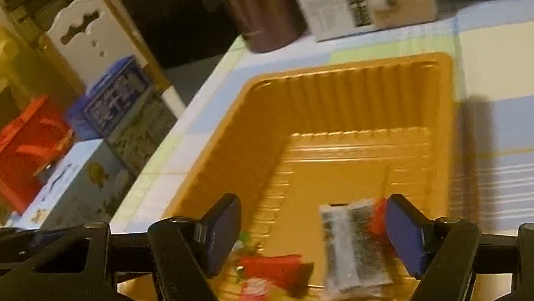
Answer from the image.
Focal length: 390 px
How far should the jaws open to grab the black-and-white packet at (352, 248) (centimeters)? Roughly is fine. approx. 4 centimeters
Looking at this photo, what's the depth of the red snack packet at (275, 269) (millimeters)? approx. 260 millimeters
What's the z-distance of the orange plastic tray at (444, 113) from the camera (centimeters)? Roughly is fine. approx. 27 centimeters
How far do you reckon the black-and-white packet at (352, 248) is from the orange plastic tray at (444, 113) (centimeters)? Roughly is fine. approx. 12 centimeters
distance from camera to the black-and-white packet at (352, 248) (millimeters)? approx. 250 millimeters
